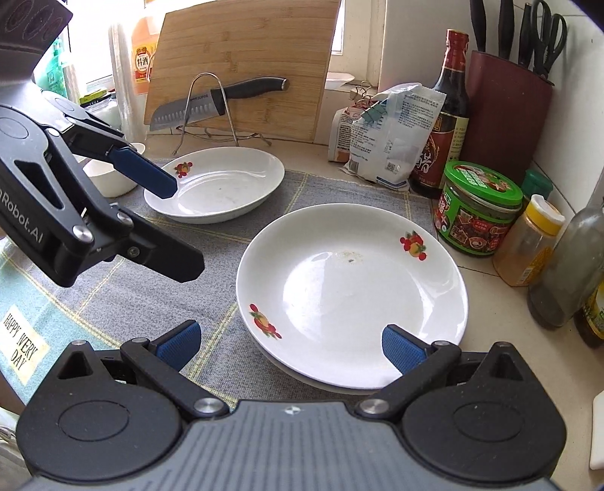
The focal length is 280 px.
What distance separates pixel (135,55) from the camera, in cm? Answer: The camera is 43.9 cm from pixel (135,55).
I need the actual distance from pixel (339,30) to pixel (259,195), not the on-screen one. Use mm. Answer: I'd say 394 mm.
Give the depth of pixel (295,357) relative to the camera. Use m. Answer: Estimated at 0.166 m.
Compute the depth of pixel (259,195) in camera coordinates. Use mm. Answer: It's 342 mm away.
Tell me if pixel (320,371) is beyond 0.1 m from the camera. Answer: yes
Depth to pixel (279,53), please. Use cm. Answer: 33.4 cm from the camera.
